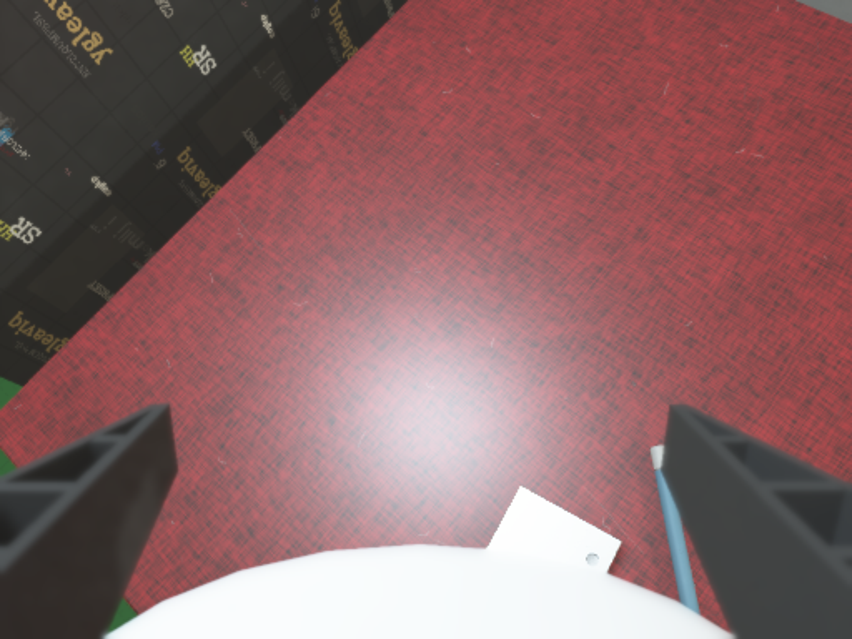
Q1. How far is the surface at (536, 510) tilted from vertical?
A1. About 90°

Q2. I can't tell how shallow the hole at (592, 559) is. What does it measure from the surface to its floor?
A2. About 0.7 centimeters

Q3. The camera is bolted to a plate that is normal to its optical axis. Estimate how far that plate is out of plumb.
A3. About 65°

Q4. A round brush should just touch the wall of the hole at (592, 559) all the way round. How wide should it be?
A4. About 0.7 centimeters

